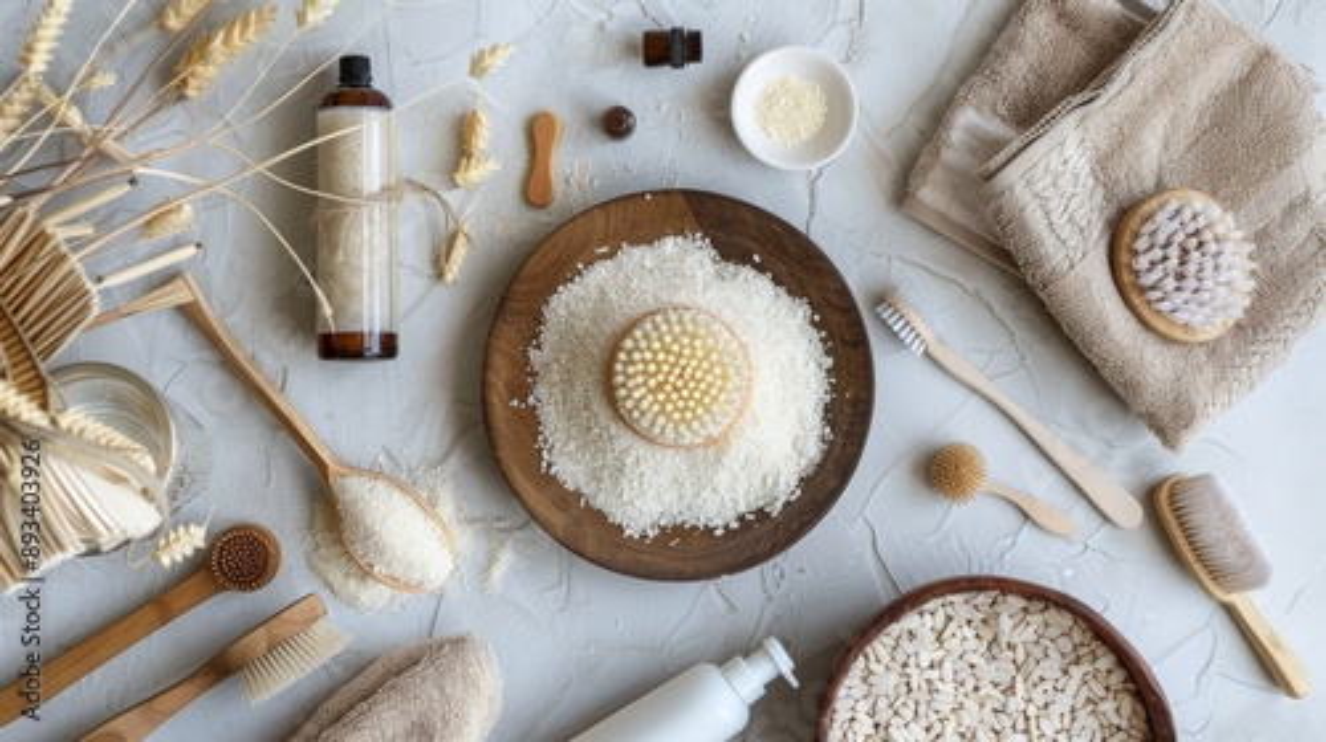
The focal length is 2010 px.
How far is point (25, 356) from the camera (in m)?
0.87
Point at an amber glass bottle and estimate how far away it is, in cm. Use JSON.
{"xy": [356, 218], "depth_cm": 112.5}
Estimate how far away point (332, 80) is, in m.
1.16
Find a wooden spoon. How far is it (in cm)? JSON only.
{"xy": [314, 443], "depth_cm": 113.8}
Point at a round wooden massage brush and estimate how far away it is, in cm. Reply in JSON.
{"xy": [1184, 266], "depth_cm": 110.8}
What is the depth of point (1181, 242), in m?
1.11
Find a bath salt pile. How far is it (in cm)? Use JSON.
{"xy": [656, 467], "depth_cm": 110.9}
